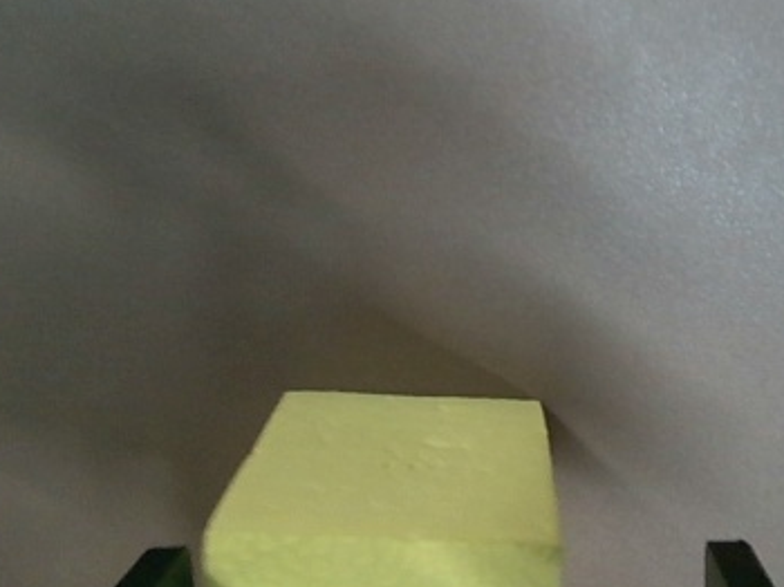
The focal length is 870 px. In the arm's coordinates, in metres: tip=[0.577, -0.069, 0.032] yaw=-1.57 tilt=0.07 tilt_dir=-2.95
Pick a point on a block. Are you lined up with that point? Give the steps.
Block: at (388, 583)
Where the gripper would land: (452, 554)
Error right in the image ≈ -0.008 m
Error up in the image ≈ 0.011 m (as if seen from straight overhead; perspective puts the point's pixel below the landing spot)
Image right, in the arm's axes = (cos(yaw), sin(yaw)) = (cos(-1.57), sin(-1.57)) = (0.001, -1.000)
Image up, in the arm's axes = (-sin(yaw), cos(yaw)) = (1.000, 0.001)
Move = error right × image right + error up × image up = -0.008 × (0.001, -1.000) + 0.011 × (1.000, 0.001) = (0.011, 0.008) m
New position = tip + move = (0.577, -0.069) + (0.011, 0.008) = (0.588, -0.061) m
Length of the move = √(0.011² + 0.008²) = 0.014 m
Lined up (within 0.02 m)? 0.014 < 0.02, so yes
